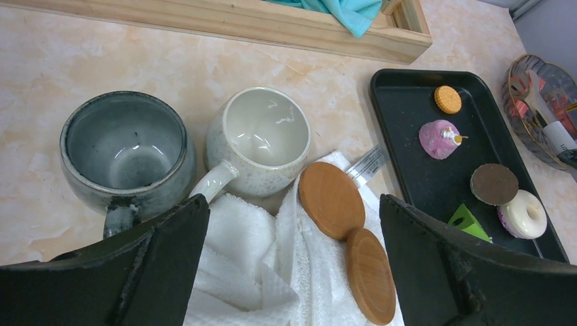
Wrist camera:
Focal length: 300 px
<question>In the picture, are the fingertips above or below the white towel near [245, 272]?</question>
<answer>above</answer>
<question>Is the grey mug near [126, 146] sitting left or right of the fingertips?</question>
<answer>left</answer>
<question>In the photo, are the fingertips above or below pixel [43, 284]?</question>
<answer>above</answer>
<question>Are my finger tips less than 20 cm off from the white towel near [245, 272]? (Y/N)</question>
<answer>Y</answer>
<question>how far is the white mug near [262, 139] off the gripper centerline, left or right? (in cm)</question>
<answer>3.4 to the left</answer>
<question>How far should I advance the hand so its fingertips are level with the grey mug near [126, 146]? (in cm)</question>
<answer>10.8</answer>
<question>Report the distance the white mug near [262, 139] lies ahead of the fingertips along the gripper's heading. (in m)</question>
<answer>0.147</answer>
